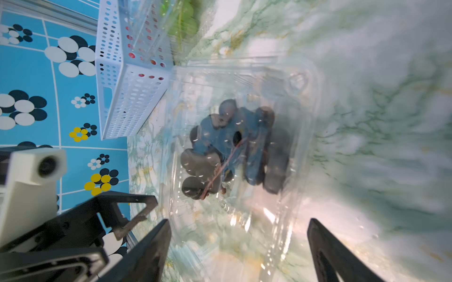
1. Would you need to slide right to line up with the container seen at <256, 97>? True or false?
True.
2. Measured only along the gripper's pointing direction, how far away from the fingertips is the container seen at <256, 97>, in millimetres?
About 96 mm.
